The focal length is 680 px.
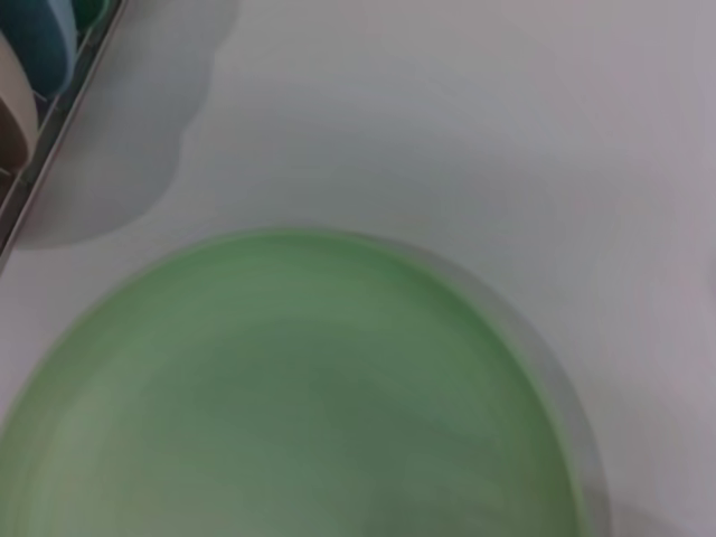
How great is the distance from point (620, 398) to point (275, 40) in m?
0.201

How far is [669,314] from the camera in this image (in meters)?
0.214

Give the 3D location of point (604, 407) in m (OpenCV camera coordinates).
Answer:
(0.073, 0.042, 0.209)

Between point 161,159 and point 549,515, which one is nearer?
point 549,515

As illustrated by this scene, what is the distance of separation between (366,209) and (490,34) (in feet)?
0.283

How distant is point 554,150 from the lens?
244mm

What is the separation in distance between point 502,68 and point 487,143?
33 mm

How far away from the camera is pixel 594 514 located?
0.200 meters

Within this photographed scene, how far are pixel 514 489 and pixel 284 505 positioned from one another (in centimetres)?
7.3

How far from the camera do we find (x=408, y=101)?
0.267 m

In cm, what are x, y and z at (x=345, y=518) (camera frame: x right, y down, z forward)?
(-0.6, 7.8, 21.5)

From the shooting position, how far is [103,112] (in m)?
0.305

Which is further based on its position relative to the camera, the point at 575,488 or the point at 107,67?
the point at 107,67

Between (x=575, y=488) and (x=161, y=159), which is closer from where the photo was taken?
(x=575, y=488)

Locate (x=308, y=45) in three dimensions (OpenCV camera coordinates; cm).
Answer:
(-2.4, -9.6, 29.0)

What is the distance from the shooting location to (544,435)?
209 millimetres

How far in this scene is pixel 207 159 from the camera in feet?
0.926

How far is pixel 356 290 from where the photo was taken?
0.240 meters

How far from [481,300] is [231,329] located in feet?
0.297

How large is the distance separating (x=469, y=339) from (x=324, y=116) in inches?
4.36

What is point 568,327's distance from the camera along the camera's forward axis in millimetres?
221
